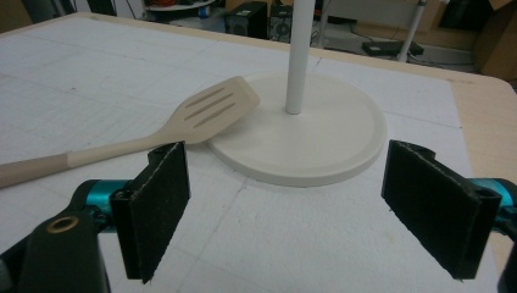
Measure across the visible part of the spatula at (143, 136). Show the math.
True size: about 22.2 cm
Opposite edges: (33, 179), (256, 94)
Size in pixels = sqrt((256 - 33)^2 + (179 - 94)^2) = 239 px
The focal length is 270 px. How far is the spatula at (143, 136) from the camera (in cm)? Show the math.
Distance from the camera = focal length * true size / size in pixels = 270 * 22.2 / 239 = 25.1 cm
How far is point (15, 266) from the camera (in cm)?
5.8
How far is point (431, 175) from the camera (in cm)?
7.7
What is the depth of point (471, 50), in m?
2.119
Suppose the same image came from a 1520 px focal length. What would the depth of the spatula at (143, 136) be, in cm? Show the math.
Distance from the camera = focal length * true size / size in pixels = 1520 * 22.2 / 239 = 141.2 cm
